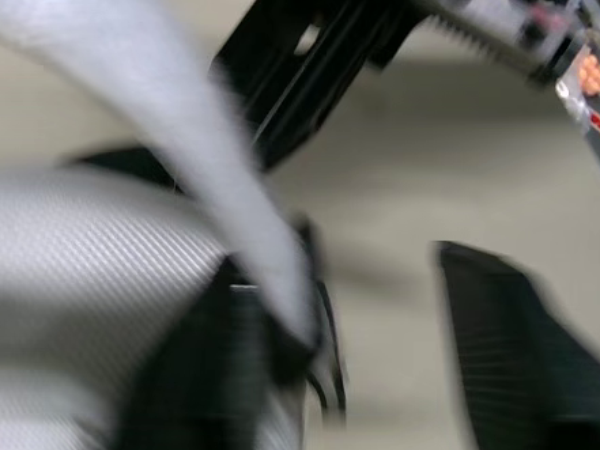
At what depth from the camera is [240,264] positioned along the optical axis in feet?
0.265

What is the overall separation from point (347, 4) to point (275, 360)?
0.088 meters

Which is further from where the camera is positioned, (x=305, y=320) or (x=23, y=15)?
(x=305, y=320)

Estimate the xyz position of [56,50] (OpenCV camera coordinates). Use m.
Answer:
(-0.028, -0.020, 0.061)

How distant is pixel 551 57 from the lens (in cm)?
12.0

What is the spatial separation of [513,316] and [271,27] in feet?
0.313

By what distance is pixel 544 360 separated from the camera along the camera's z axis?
0.064m

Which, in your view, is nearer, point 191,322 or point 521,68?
point 191,322

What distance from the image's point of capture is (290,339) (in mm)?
82

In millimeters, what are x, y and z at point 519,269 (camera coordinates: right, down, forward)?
(34, 7, 82)

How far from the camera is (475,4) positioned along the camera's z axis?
12.2cm

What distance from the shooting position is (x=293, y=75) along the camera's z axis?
130mm

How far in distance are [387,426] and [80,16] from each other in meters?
0.107

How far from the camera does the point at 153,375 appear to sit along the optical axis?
6.5cm

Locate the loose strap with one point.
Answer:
(143, 70)

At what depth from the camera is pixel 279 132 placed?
12.9cm

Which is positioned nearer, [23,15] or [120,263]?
[23,15]

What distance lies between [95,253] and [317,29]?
86mm
